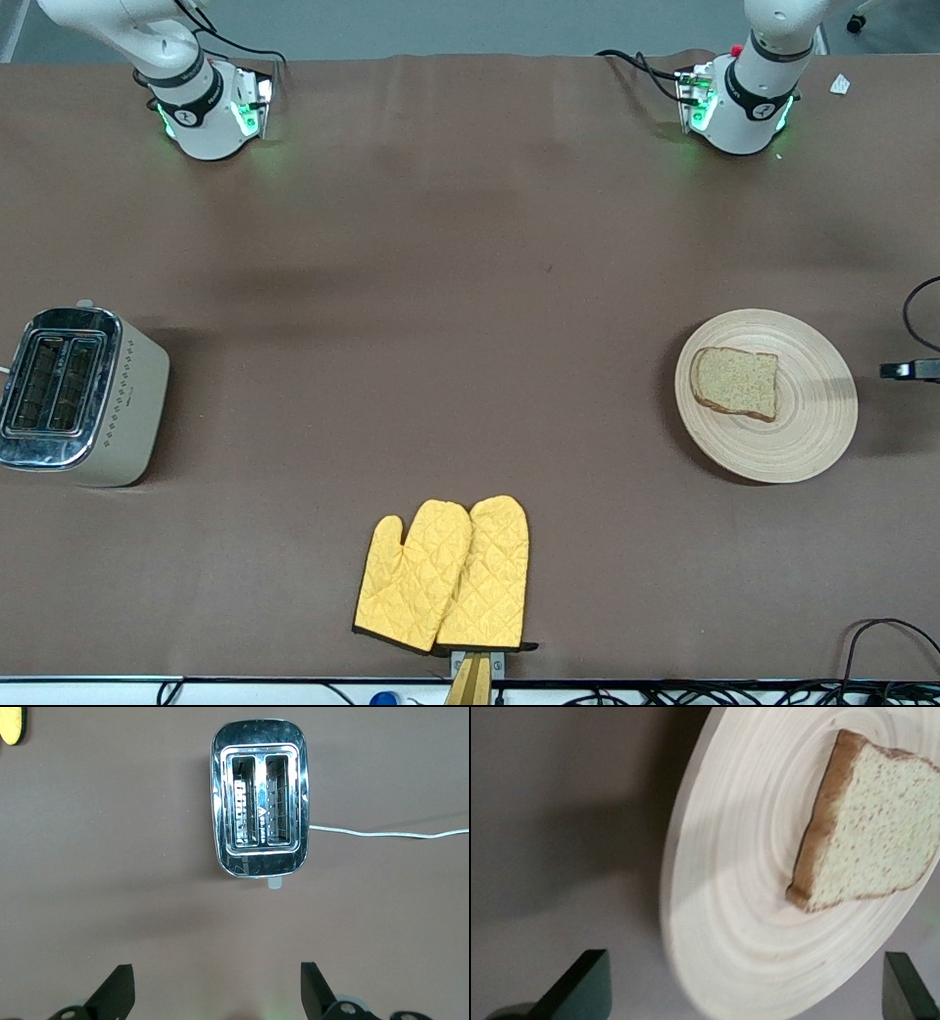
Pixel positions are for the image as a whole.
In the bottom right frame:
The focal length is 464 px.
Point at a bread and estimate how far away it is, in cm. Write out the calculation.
Pixel: (880, 824)
Endpoints: (851, 899), (902, 751)
Span in pixels = sqrt((902 - 851)^2 + (899 - 751)^2) = 157 px
Actual span: about 11.2 cm
Distance = focal length * actual span / span in pixels = 464 * 11.2 / 157 = 33.1 cm
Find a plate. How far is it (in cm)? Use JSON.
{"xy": [784, 787], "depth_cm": 27.0}
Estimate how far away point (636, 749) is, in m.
0.203
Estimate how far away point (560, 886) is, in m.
0.200
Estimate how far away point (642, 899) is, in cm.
24.0
